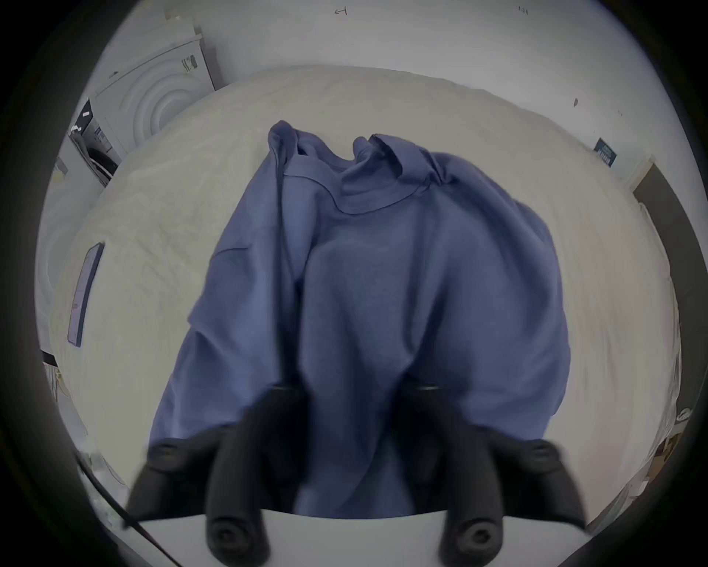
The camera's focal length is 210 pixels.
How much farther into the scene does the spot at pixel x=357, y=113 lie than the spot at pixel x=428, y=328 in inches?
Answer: 3.2 inches
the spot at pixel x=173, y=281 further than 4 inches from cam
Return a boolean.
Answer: true
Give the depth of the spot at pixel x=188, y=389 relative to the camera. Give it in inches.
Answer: 4.7 inches
